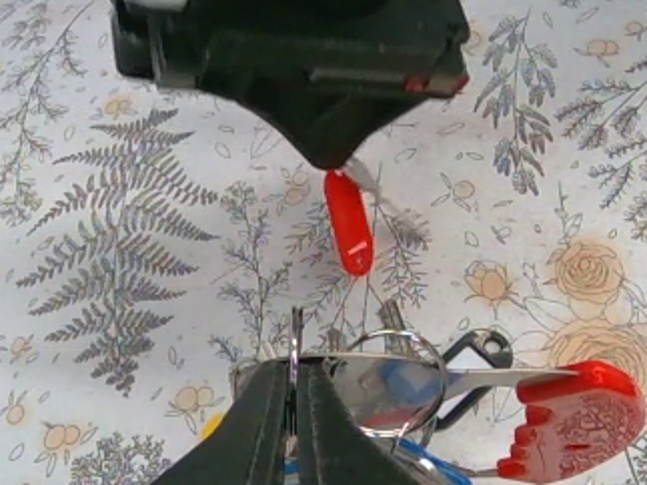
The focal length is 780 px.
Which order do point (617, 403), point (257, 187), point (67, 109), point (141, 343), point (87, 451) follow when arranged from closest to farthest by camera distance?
1. point (617, 403)
2. point (87, 451)
3. point (141, 343)
4. point (257, 187)
5. point (67, 109)

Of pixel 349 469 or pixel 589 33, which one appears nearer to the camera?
pixel 349 469

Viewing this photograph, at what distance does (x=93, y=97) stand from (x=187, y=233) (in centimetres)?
11.5

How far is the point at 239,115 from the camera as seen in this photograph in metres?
0.396

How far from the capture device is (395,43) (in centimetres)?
21.5

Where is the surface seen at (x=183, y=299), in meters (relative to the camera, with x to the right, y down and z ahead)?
(-0.063, 0.026, 0.346)

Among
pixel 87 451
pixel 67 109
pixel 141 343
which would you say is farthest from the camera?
pixel 67 109

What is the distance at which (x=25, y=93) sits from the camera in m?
0.439

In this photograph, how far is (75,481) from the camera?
31.1cm

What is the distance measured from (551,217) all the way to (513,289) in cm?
3.7

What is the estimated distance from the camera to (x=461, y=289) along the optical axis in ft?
1.052

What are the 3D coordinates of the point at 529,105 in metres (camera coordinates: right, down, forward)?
(0.094, -0.063, 0.362)

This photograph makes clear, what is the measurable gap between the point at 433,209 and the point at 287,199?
0.068 m

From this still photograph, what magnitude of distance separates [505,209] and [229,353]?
0.435ft

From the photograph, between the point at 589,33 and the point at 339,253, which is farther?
the point at 589,33

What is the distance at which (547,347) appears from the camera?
30.0cm

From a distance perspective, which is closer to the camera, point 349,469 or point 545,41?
point 349,469

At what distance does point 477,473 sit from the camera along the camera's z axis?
27.3 cm

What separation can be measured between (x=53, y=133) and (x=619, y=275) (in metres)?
0.293

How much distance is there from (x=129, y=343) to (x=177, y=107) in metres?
0.134

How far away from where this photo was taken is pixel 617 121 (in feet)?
1.139

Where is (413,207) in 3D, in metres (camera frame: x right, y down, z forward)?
(0.040, -0.015, 0.346)

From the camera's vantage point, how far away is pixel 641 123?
0.344 meters
